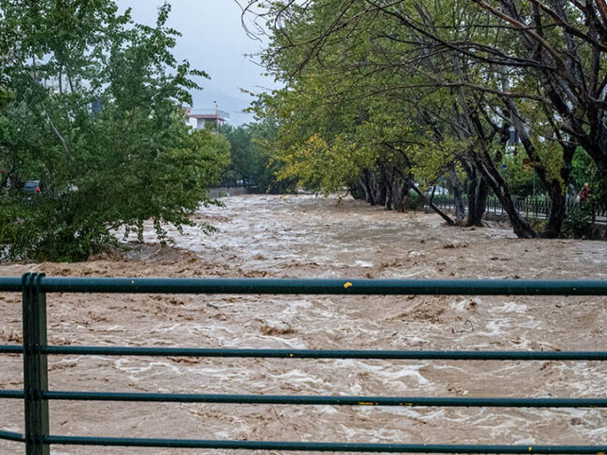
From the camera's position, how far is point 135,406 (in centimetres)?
752

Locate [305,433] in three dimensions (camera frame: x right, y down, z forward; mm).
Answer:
(18, 1978, 7278)

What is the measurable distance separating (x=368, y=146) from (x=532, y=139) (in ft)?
21.5

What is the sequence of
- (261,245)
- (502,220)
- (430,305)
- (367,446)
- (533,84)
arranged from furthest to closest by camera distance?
(502,220), (261,245), (533,84), (430,305), (367,446)

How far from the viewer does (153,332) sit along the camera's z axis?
11.4m

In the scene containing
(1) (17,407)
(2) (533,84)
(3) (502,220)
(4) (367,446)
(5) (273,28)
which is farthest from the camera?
(3) (502,220)

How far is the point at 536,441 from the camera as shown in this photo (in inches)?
279

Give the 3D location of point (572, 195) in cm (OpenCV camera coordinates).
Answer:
(1539, -181, 4319)

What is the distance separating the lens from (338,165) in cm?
2717

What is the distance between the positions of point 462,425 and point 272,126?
50326 mm

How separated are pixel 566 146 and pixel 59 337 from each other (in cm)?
1490

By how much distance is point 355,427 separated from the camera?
755 centimetres

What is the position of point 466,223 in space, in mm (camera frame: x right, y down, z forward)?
(6856, -179, 31764)

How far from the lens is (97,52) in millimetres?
19452

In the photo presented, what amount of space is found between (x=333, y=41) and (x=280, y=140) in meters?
19.1

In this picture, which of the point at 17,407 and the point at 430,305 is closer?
the point at 17,407

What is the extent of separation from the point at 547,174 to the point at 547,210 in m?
14.2

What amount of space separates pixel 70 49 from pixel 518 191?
151 feet

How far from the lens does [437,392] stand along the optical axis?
29.2ft

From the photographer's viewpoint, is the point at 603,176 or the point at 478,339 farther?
the point at 603,176

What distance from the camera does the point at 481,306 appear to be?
13.6m

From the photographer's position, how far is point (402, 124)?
2740 cm

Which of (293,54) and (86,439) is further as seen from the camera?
(293,54)
